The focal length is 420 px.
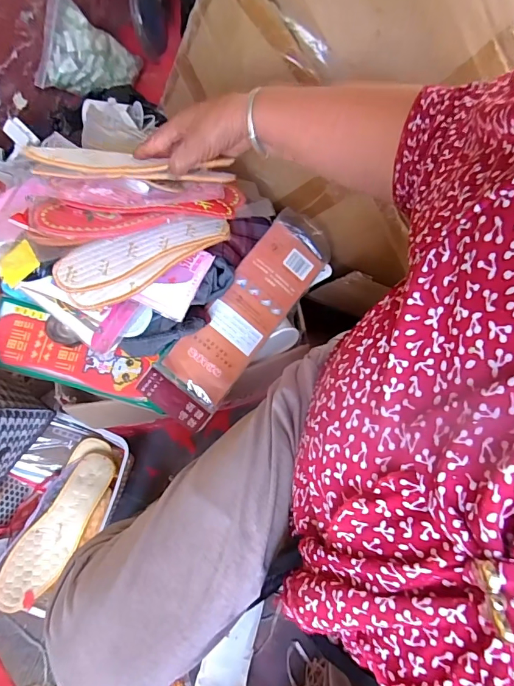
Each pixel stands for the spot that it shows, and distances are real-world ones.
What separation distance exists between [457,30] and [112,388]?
607mm

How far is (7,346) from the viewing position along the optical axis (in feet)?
1.88

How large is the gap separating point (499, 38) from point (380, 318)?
0.49 meters

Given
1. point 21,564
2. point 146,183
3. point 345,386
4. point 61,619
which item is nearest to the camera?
point 345,386

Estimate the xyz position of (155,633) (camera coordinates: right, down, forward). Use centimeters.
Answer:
(-7.5, 21.6, 29.5)

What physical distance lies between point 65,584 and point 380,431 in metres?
0.30

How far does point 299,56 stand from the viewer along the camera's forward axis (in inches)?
20.28

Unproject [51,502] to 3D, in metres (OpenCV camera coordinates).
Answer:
(-0.346, 0.269, 0.674)

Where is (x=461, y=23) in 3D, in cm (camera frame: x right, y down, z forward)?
(24.0, -37.4, 52.8)

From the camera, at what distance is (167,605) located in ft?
1.00

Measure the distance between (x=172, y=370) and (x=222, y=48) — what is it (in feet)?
1.40

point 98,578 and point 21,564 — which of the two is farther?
point 21,564

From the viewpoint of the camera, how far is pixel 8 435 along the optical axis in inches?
22.14

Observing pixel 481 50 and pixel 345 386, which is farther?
pixel 481 50

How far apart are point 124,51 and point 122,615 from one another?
1379mm

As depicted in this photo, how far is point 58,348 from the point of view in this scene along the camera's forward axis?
569 millimetres

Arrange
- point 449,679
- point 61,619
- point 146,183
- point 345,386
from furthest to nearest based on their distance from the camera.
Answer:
point 146,183
point 61,619
point 345,386
point 449,679

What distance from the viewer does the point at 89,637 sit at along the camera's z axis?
11.24 inches

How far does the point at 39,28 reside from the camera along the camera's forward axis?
3.478ft

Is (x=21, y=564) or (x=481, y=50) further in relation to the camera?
(x=21, y=564)

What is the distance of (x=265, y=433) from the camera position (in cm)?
39.7

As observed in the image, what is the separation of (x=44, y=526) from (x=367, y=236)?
2.260 ft

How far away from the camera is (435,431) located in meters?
0.21
